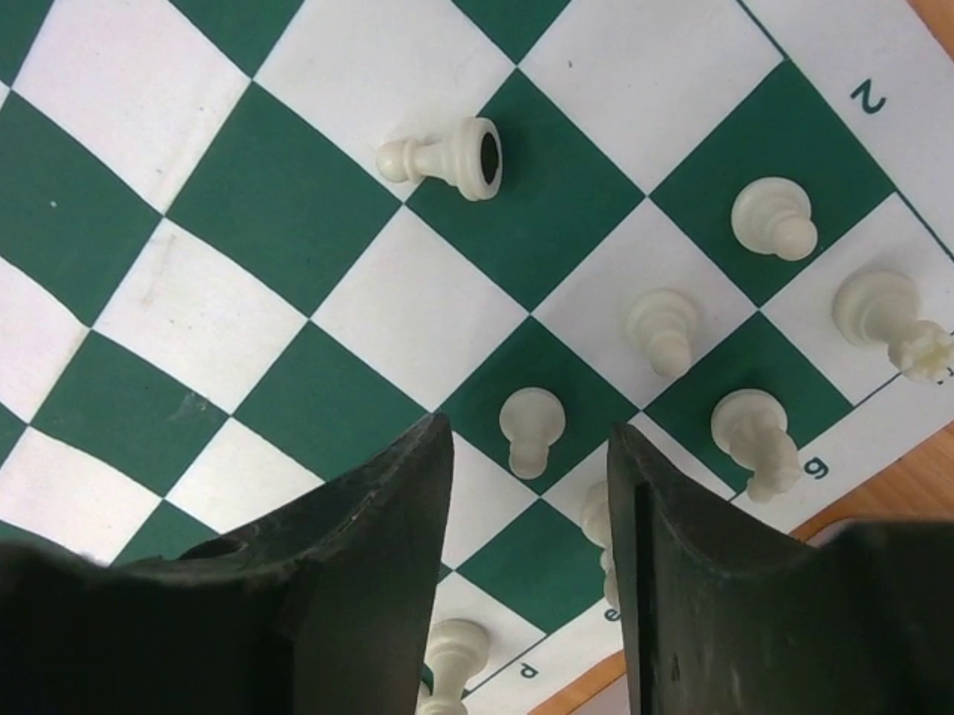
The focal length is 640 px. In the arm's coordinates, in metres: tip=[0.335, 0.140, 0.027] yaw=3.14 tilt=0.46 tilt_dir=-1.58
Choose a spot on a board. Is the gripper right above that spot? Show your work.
Board: pixel (213, 306)
Where the gripper would land: (527, 419)
Offset right in the image ≈ -0.073 m
Offset up in the image ≈ 0.028 m
Image right, in the arm's axes = (cos(yaw), sin(yaw)) = (cos(3.14), sin(3.14)) = (-1.000, 0.002)
Image up, in the arm's axes = (-sin(yaw), cos(yaw)) = (-0.002, -1.000)
Move = offset right × image right + offset up × image up = -0.073 × (-1.000, 0.002) + 0.028 × (-0.002, -1.000) = (0.073, -0.028) m
Goal = tip + move = (0.335, 0.140) + (0.073, -0.028) = (0.408, 0.112) m
Length of the move = √(0.073² + (-0.028)²) = 0.078 m
Lined up (within 0.02 m)? 0.078 ≥ 0.02, so no
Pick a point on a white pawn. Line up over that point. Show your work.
White pawn: pixel (459, 160)
Where the gripper would land: (527, 419)
Offset right in the image ≈ -0.010 m
Offset up in the image ≈ 0.062 m
Image right, in the arm's axes = (cos(yaw), sin(yaw)) = (cos(3.14), sin(3.14)) = (-1.000, 0.002)
Image up, in the arm's axes = (-sin(yaw), cos(yaw)) = (-0.002, -1.000)
Move = offset right × image right + offset up × image up = -0.010 × (-1.000, 0.002) + 0.062 × (-0.002, -1.000) = (0.010, -0.062) m
Goal = tip + move = (0.335, 0.140) + (0.010, -0.062) = (0.345, 0.078) m
Length of the move = √(0.010² + (-0.062)²) = 0.063 m
Lined up to begin with (within 0.02 m)? 0.063 ≥ 0.02, so no
